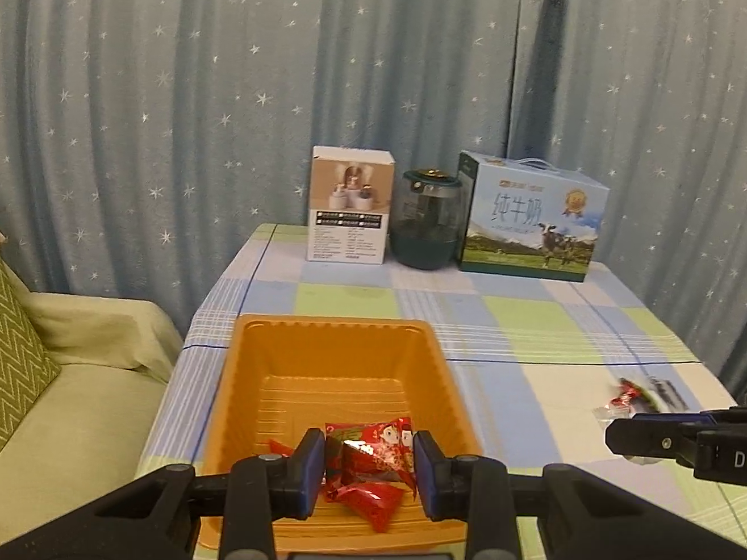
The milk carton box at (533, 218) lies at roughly 714 millimeters from the camera.
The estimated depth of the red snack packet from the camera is 150 millimeters.
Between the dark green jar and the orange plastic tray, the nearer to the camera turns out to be the orange plastic tray.
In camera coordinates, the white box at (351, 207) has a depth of 686 millimeters.
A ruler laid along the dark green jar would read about 179 millimeters.
